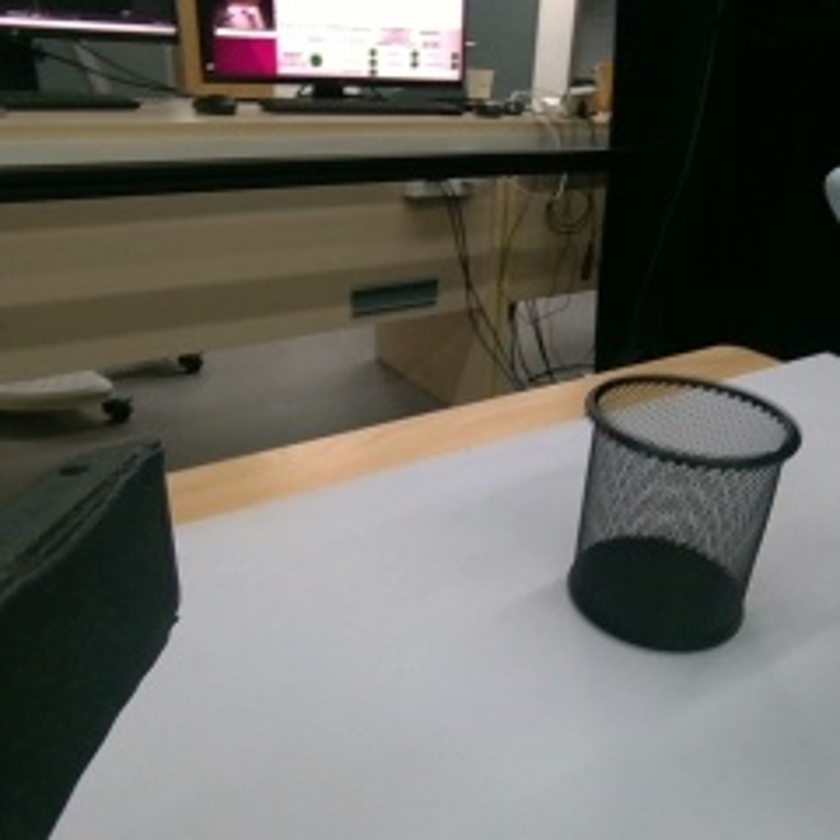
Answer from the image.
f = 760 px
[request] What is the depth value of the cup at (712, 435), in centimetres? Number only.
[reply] 35.4
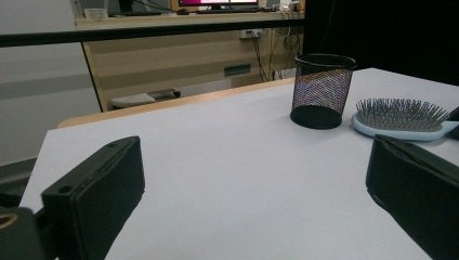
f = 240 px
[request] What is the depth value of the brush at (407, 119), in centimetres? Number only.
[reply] 34.5
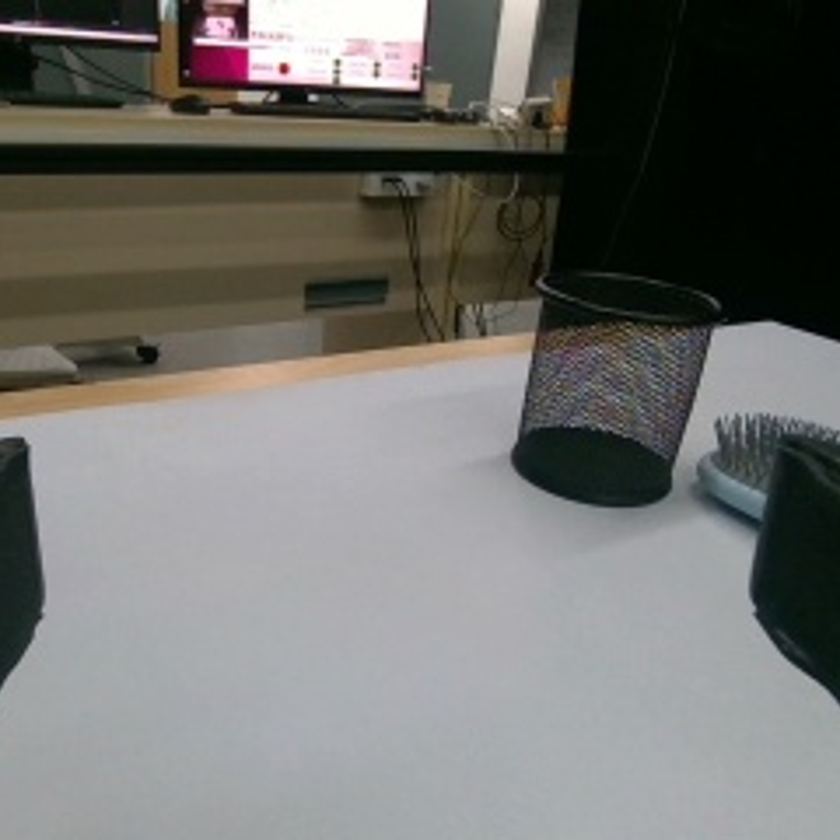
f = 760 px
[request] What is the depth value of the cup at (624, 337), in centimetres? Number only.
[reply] 34.2
